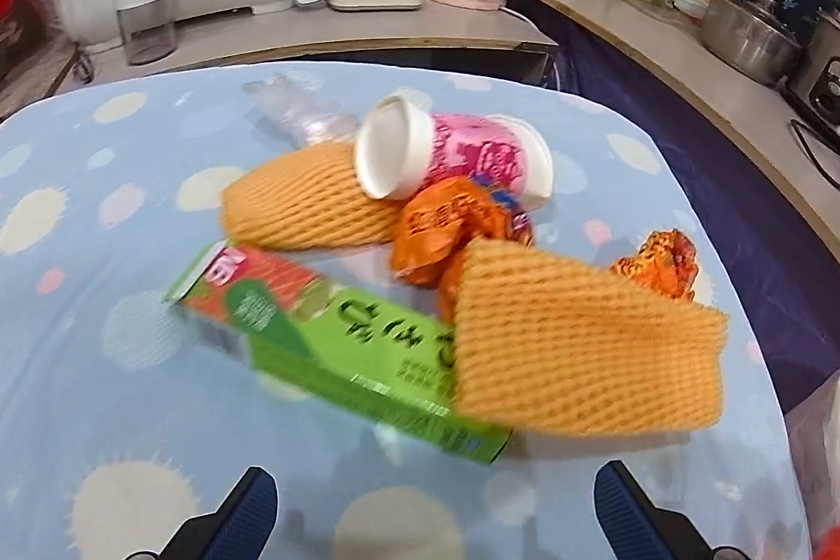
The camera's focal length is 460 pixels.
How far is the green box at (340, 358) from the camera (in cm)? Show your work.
True size ≈ 4.8 cm
Opposite edges: (324, 399), (368, 292)
Apparent size = √((368 - 324)² + (399 - 292)²) = 116 px
Depth = focal length × true size / apparent size = 460 × 4.8 / 116 = 19.0 cm
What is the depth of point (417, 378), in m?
0.17
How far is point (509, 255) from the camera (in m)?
0.16
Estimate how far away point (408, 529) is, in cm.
16.7
